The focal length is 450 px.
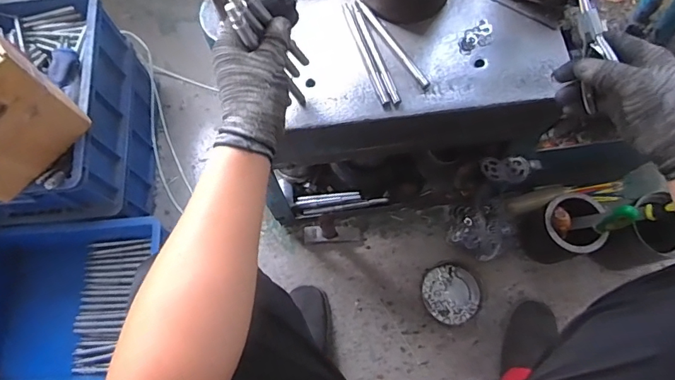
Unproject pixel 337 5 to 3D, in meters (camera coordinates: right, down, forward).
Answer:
(0.000, -0.258, 0.633)

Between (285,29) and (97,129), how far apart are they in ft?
1.743

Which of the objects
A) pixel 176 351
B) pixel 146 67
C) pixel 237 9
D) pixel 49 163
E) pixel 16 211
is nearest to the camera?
pixel 176 351

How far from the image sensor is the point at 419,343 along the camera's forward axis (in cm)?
90.6

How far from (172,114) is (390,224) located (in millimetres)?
578

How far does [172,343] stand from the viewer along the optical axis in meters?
0.373

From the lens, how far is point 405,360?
0.895m

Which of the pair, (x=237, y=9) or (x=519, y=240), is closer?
(x=237, y=9)

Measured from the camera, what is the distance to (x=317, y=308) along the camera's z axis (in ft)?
2.927

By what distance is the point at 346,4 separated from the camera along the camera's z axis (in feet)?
2.051

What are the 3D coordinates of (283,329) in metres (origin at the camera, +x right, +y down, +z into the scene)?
(-0.062, 0.159, 0.515)

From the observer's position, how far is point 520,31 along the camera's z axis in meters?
0.616

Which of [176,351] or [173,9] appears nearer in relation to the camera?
[176,351]

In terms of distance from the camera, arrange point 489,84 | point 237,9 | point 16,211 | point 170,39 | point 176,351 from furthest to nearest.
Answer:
point 170,39, point 16,211, point 489,84, point 237,9, point 176,351

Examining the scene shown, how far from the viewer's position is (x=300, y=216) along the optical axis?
96.6 centimetres

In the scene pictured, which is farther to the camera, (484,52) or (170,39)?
(170,39)

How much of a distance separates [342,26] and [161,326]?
1.459 feet

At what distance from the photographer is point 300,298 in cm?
88.5

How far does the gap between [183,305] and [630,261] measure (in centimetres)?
84.9

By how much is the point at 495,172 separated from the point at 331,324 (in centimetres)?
43.5

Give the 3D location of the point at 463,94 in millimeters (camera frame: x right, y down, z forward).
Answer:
(164, -124, 585)

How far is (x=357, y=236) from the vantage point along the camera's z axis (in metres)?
0.965

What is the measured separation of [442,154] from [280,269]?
0.418m
